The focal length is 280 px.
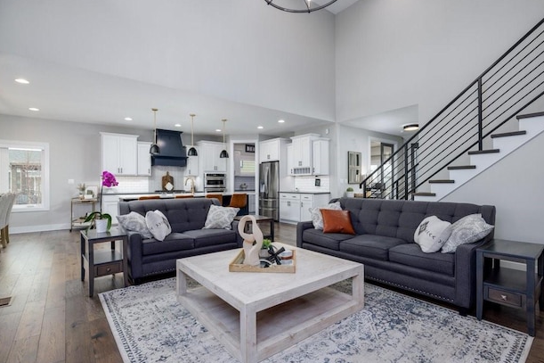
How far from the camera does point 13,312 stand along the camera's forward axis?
250 centimetres

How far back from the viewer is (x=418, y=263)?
261cm

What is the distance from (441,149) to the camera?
510 cm

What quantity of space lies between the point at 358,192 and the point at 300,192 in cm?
170

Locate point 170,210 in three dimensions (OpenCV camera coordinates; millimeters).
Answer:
(-1417, 411, 3964)

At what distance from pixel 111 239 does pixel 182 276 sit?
0.95 meters

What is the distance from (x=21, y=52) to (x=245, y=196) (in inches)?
190

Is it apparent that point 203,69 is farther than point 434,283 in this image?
Yes

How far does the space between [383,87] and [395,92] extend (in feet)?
1.05

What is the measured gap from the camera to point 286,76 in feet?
19.8

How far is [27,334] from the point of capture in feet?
6.98

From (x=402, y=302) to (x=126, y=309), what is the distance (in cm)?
253

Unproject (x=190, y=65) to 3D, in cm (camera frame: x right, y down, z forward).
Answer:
(-134, -191, 471)

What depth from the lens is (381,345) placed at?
1.93 meters

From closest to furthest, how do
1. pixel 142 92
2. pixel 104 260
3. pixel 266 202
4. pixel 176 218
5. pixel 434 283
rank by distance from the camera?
pixel 434 283, pixel 104 260, pixel 176 218, pixel 142 92, pixel 266 202

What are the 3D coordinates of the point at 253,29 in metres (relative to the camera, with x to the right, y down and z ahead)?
(-0.36, -2.92, 5.50)

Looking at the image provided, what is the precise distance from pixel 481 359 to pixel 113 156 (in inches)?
303

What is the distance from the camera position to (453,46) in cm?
492

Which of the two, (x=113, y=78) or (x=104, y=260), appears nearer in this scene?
(x=104, y=260)

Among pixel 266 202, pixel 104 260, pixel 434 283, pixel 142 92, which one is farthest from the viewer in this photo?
pixel 266 202

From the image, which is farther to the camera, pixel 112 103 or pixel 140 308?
pixel 112 103

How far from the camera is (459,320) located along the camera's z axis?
7.46 feet

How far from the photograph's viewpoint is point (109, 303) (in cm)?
266
